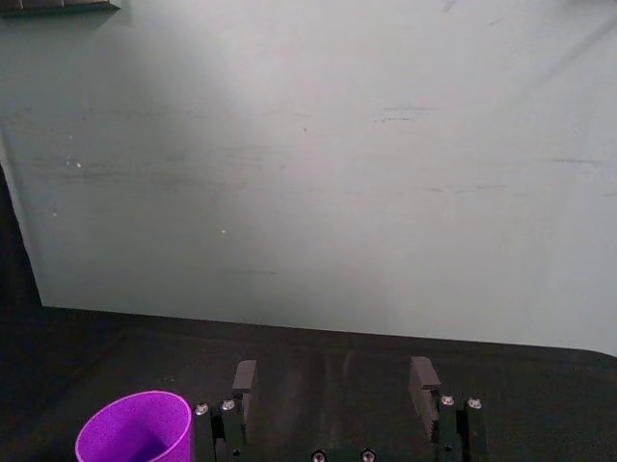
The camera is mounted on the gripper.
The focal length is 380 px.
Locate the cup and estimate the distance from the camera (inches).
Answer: (x=136, y=425), 9.8 inches
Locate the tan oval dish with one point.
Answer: tan oval dish not visible
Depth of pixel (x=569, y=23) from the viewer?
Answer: 23.5 inches
